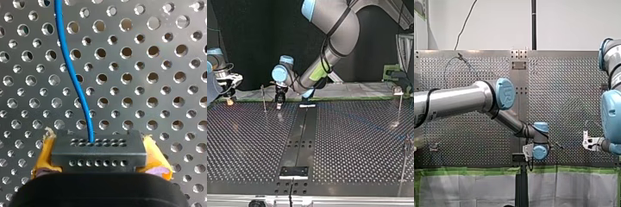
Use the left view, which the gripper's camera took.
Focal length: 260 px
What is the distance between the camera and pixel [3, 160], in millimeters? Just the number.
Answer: 248
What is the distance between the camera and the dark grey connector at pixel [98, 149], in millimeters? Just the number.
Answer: 111
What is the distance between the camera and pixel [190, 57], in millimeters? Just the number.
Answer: 197
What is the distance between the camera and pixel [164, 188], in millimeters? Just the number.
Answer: 79
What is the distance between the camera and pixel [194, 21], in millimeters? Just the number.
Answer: 189
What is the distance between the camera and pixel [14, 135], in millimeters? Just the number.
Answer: 235
